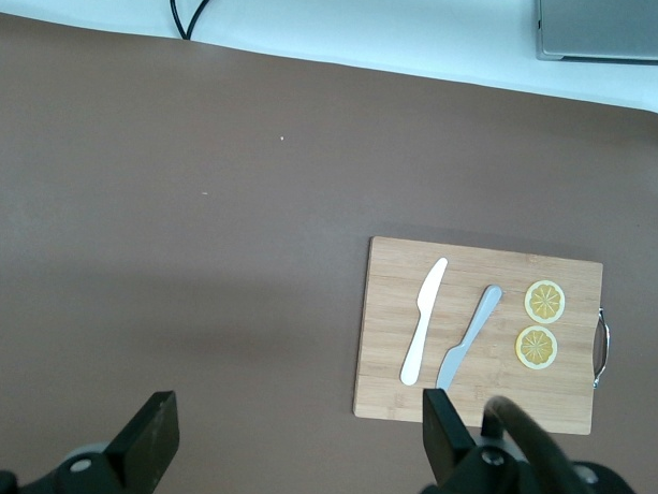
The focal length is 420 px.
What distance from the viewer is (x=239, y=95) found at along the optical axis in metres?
0.56

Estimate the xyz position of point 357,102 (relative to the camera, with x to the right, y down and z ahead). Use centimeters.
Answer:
(4.0, -19.9, 57.0)

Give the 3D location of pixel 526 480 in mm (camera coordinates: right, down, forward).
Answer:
(47, 55, 98)

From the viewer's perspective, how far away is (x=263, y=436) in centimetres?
54.1

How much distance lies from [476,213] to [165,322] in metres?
0.44

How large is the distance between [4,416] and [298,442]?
370 mm

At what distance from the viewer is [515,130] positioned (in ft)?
1.93

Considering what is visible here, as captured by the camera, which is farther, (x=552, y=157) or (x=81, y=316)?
(x=552, y=157)

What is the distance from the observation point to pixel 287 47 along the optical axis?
0.57 meters

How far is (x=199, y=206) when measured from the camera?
54.6 cm

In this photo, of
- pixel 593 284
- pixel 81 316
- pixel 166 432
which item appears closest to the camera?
pixel 166 432

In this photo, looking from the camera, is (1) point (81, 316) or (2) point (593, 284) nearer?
(1) point (81, 316)

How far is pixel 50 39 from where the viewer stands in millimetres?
539

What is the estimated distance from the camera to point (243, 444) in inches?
21.20

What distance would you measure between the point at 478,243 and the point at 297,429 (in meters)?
0.35

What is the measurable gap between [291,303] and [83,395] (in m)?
0.29

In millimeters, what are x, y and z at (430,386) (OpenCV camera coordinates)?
(136, 185, 553)

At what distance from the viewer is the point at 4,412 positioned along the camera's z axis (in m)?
0.52

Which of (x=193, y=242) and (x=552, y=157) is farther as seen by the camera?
(x=552, y=157)

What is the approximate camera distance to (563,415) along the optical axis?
1.862 feet

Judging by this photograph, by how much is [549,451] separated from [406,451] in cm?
52.0

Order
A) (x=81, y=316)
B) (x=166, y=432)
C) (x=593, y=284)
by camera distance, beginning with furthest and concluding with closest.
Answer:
(x=593, y=284) → (x=81, y=316) → (x=166, y=432)

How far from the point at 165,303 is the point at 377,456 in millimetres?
345
